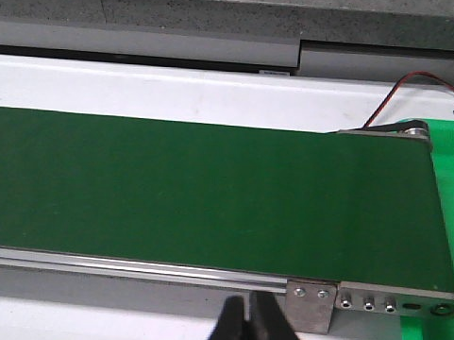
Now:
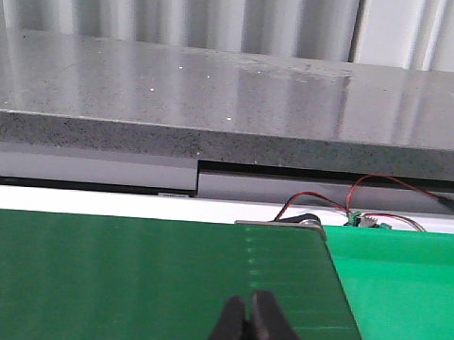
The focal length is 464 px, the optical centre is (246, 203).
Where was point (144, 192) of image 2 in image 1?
[245, 69]
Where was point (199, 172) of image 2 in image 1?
[301, 49]
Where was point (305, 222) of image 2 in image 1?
[411, 131]
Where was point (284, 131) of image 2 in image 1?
[399, 4]
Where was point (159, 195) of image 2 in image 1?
[260, 72]
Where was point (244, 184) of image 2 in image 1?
[349, 62]
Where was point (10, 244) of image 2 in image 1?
[138, 155]
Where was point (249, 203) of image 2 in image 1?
[352, 83]
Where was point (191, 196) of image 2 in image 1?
[292, 74]
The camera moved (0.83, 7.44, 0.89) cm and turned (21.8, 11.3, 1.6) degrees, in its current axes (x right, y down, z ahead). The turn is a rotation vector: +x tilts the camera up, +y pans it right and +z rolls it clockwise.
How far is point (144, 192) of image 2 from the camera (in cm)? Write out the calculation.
Match in image 1: (245, 69)
Lens distortion: small
With the camera's turn undone = (245, 69) rotated by (-21.8, -11.3, -1.6) degrees = (152, 250)
Disparity in y = 250 − 192 = 58 px
Pixels from centre = 250 − 203 = 47 px
Depth = (focal length × move down − pixels from centre × move ahead) / disparity = (464 × 7.44 − 47 × 0.89) / 58 = (3452.16 − 41.83) / 58 = 3410.33 / 58 = 58.8 cm
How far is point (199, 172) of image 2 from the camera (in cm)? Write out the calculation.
Match in image 1: (301, 49)
Lens distortion: small
With the camera's turn undone = (301, 49) rotated by (-21.8, -11.3, -1.6) degrees = (206, 231)
Disparity in y = 231 − 172 = 59 px
Pixels from centre = 231 − 203 = 28 px
Depth = (focal length × move down − pixels from centre × move ahead) / disparity = (464 × 7.44 − 28 × 0.89) / 59 = (3452.16 − 24.92) / 59 = 3427.24 / 59 = 58.1 cm
